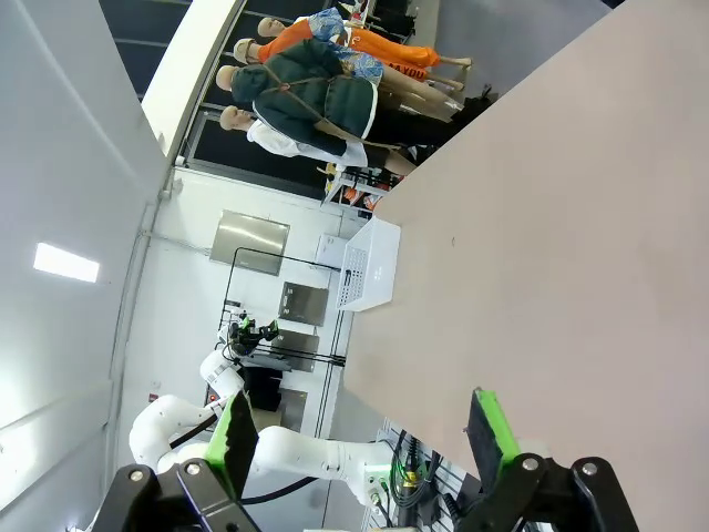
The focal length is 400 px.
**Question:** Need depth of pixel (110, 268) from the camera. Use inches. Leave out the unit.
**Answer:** 117.2

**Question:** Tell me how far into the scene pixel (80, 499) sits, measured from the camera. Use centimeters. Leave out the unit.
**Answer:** 256.1

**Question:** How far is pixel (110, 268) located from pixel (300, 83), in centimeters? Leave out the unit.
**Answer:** 228.2

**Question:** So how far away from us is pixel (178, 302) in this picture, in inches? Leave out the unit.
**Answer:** 151.2

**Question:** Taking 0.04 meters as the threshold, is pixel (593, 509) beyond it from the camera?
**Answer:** yes

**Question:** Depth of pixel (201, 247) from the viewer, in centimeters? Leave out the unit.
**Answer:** 398.8

